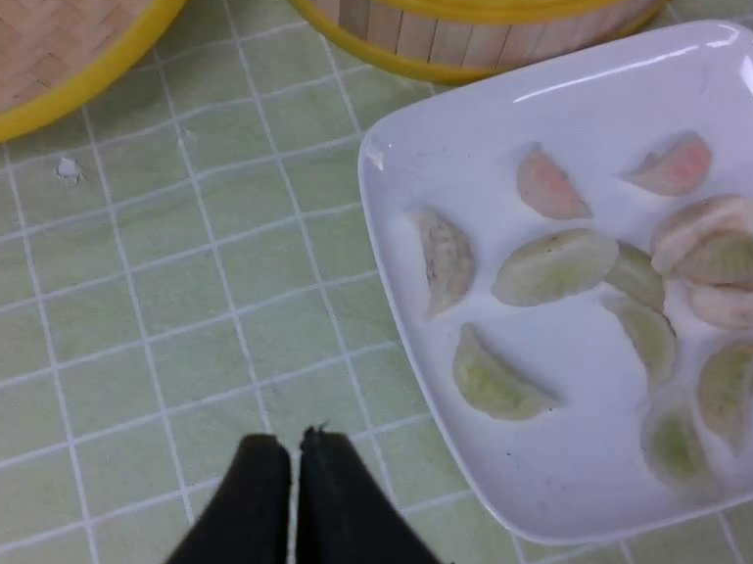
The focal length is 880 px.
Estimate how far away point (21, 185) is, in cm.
48.1
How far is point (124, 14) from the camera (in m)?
0.441
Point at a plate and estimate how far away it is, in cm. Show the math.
Location: (603, 102)
Edge pixels: (571, 55), (714, 508)
Apparent size = √((714 − 571)² + (508 − 55)²) = 475 px
Real size ≈ 23.7 cm
Depth = focal length × real size / apparent size = 880 × 23.7 / 475 = 43.9 cm
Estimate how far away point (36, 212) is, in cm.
47.5
